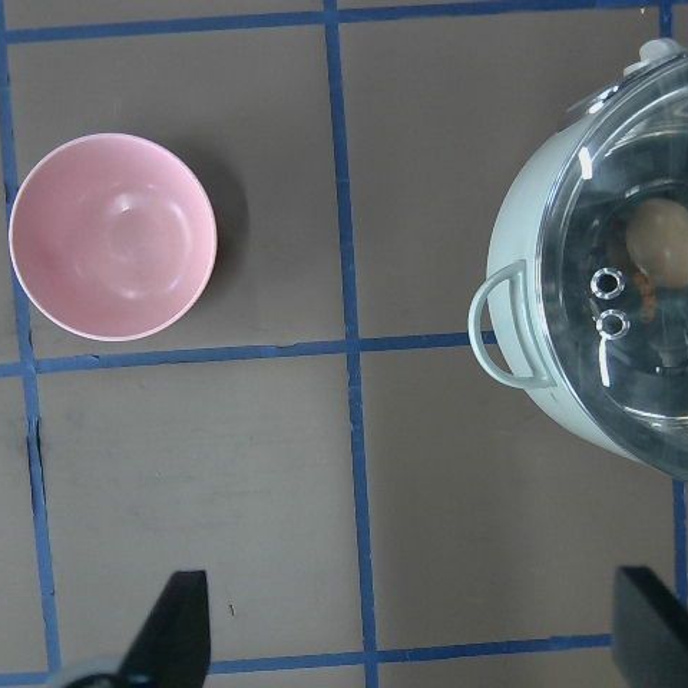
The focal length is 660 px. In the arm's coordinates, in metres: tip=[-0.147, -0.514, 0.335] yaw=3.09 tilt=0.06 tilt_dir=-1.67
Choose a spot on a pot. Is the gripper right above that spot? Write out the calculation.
Pot: at (642, 293)
Going straight down, the gripper lands at: (370, 403)
Error right in the picture ≈ 0.174 m
Error up in the picture ≈ 0.079 m
Picture right, in the arm's axes = (cos(yaw), sin(yaw)) = (cos(3.09), sin(3.09)) = (-0.999, 0.052)
Picture up, in the arm's axes = (-sin(yaw), cos(yaw)) = (-0.052, -0.999)
Move = error right * picture right + error up * picture up = 0.174 * (-0.999, 0.052) + 0.079 * (-0.052, -0.999) = (-0.178, -0.070) m
New position = tip + move = (-0.147, -0.514) + (-0.178, -0.070) = (-0.325, -0.584) m
Length of the move = sqrt((-0.178)^2 + (-0.070)^2) = 0.191 m
Lined up (within 0.02 m)? 0.191 >= 0.02, so no
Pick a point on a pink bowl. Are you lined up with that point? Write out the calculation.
Pink bowl: at (113, 232)
Going straight down, the gripper lands at: (370, 403)
Error right in the picture ≈ -0.185 m
Error up in the picture ≈ 0.127 m
Picture right, in the arm's axes = (cos(yaw), sin(yaw)) = (cos(3.09), sin(3.09)) = (-0.999, 0.052)
Picture up, in the arm's axes = (-sin(yaw), cos(yaw)) = (-0.052, -0.999)
Move = error right * picture right + error up * picture up = -0.185 * (-0.999, 0.052) + 0.127 * (-0.052, -0.999) = (0.178, -0.136) m
New position = tip + move = (-0.147, -0.514) + (0.178, -0.136) = (0.031, -0.650) m
Length of the move = sqrt(0.178^2 + (-0.136)^2) = 0.224 m
Lined up (within 0.02 m)? 0.224 >= 0.02, so no
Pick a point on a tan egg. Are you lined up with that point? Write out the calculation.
Tan egg: at (664, 240)
Going straight down, the gripper lands at: (370, 403)
Error right in the picture ≈ 0.182 m
Error up in the picture ≈ 0.112 m
Picture right, in the arm's axes = (cos(yaw), sin(yaw)) = (cos(3.09), sin(3.09)) = (-0.999, 0.052)
Picture up, in the arm's axes = (-sin(yaw), cos(yaw)) = (-0.052, -0.999)
Move = error right * picture right + error up * picture up = 0.182 * (-0.999, 0.052) + 0.112 * (-0.052, -0.999) = (-0.188, -0.102) m
New position = tip + move = (-0.147, -0.514) + (-0.188, -0.102) = (-0.335, -0.616) m
Length of the move = sqrt((-0.188)^2 + (-0.102)^2) = 0.214 m
Lined up (within 0.02 m)? 0.214 >= 0.02, so no
